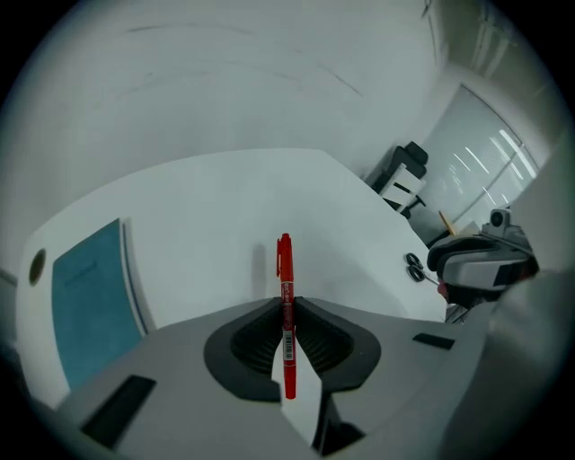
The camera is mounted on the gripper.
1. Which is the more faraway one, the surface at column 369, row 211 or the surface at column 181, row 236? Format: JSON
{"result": "surface at column 369, row 211"}
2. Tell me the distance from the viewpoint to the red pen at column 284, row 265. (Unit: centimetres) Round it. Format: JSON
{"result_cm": 13}
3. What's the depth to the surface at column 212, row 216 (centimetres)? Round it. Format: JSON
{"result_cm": 16}
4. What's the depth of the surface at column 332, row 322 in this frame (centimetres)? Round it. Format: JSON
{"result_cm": 6}
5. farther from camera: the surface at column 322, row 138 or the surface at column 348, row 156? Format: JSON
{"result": "surface at column 348, row 156"}
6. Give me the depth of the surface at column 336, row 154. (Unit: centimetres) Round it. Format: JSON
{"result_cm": 86}
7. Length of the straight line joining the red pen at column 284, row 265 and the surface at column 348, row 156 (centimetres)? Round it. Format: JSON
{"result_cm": 118}
